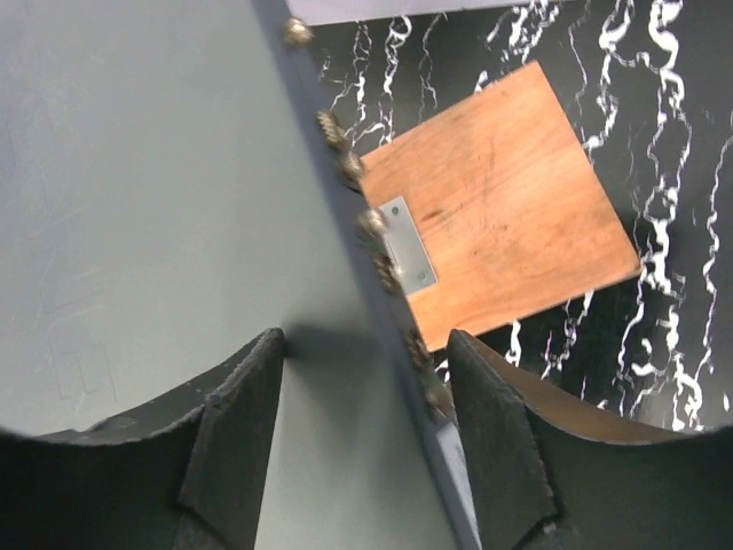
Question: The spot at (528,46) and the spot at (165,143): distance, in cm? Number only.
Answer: 39.6

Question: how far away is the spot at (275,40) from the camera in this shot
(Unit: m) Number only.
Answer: 0.170

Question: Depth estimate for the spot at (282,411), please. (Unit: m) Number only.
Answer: 0.149

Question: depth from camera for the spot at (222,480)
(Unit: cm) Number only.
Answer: 8.8

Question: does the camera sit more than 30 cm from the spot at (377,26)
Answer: yes

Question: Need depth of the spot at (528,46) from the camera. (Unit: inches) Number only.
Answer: 17.4

